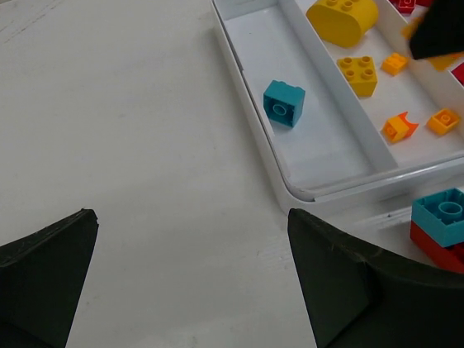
With fingertips that can travel 8.1 cm in a straight line, would the gripper manage to reach the white tray at (329, 164)?
A) Yes
B) No

B)

Tell me if the gripper is on the right or left side of the large rounded yellow brick at (343, 14) as shown in the photo.
A) left
B) right

A)

For the smaller yellow brick at (395, 64) to reach the location of the large rounded yellow brick at (343, 14), what distances along the camera's left/right, up/down and forward/back are needed?
A) left by 5 cm / down by 5 cm / forward by 1 cm
B) right by 5 cm / up by 5 cm / forward by 1 cm
C) left by 5 cm / up by 5 cm / forward by 1 cm
D) right by 5 cm / down by 5 cm / forward by 1 cm

C)

